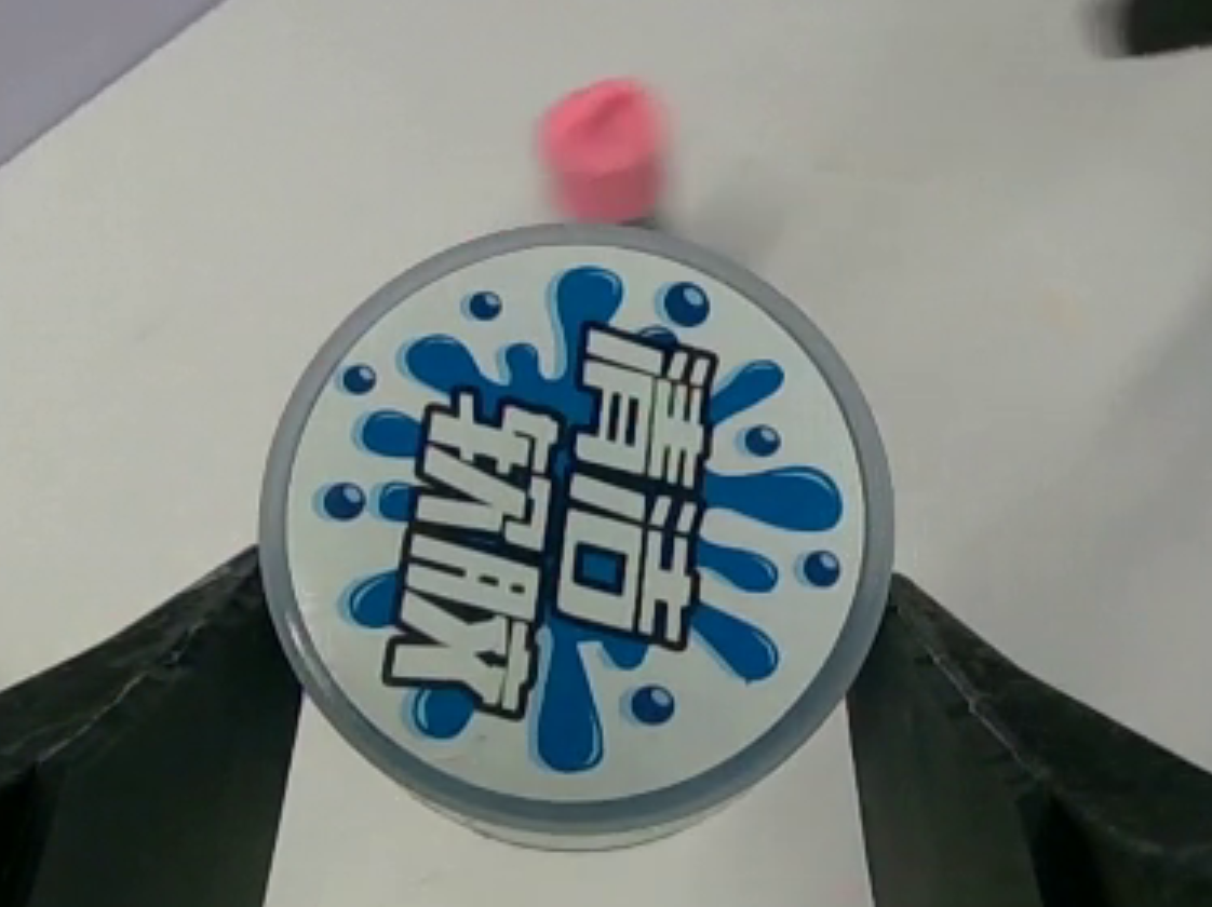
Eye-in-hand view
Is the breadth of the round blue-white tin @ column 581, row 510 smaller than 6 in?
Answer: Yes.
